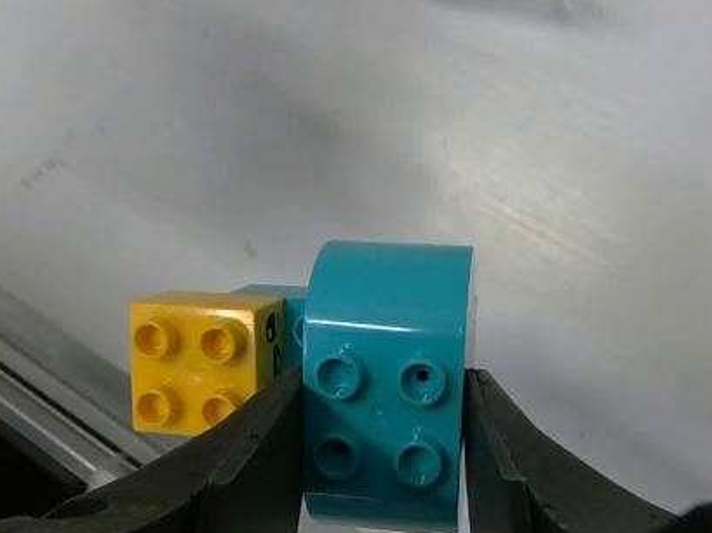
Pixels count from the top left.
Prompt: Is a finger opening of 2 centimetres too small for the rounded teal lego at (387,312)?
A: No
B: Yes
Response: B: Yes

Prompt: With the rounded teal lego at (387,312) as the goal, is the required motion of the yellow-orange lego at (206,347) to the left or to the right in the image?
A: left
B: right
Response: B: right

